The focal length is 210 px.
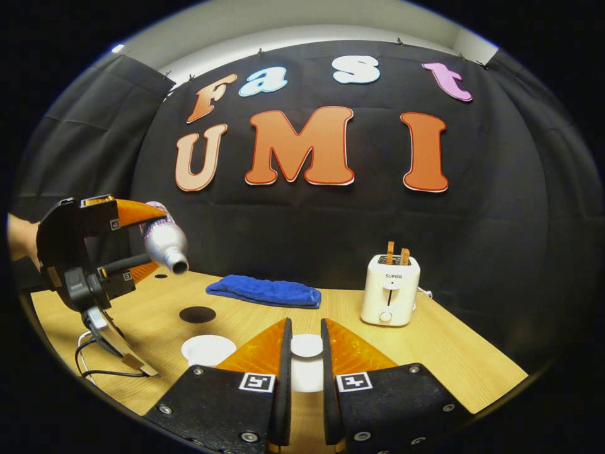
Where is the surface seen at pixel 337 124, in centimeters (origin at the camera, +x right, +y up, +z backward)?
(11.4, 38.3, -58.0)

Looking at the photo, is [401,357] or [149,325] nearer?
[401,357]

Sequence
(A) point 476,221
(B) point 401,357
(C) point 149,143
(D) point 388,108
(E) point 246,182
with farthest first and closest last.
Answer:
(C) point 149,143 > (E) point 246,182 > (D) point 388,108 > (A) point 476,221 > (B) point 401,357

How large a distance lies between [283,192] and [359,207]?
252 mm

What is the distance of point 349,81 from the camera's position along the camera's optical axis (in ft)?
1.859

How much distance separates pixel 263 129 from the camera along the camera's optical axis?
2.196 feet

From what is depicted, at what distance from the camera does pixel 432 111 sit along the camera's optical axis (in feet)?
1.506

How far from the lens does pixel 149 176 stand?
873mm

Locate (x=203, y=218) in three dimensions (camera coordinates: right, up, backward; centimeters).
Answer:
(-40.2, 4.1, -75.4)

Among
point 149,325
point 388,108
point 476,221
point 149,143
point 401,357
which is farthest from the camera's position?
point 149,143

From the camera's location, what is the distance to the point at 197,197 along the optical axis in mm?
763

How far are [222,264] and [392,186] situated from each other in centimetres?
68.4

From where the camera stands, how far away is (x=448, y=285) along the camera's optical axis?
0.498 metres

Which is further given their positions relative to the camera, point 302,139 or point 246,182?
point 246,182

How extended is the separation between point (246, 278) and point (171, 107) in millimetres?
1285

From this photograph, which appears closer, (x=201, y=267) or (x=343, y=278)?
(x=343, y=278)

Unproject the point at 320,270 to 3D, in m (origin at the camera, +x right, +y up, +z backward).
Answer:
(0.060, -0.164, -0.659)

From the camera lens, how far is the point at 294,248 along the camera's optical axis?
2.192 ft

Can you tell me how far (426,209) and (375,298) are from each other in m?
0.335

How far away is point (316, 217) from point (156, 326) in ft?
1.898

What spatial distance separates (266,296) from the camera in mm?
552

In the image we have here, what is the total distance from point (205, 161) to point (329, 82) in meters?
0.630

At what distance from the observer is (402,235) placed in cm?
55.3
